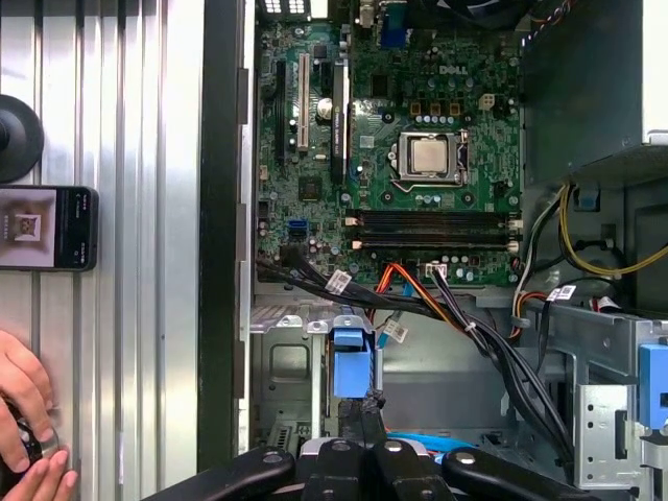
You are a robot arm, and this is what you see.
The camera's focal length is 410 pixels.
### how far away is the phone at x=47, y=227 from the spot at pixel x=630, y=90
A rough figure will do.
47 centimeters.

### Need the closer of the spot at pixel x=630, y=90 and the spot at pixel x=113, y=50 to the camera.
The spot at pixel x=630, y=90.

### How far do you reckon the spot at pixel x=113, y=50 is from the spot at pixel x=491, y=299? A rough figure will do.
43 centimeters.

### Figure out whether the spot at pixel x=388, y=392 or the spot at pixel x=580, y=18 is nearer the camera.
The spot at pixel x=580, y=18.

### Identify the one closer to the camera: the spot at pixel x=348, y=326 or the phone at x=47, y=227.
The spot at pixel x=348, y=326.

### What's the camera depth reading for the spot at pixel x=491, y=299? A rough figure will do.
39 centimeters.

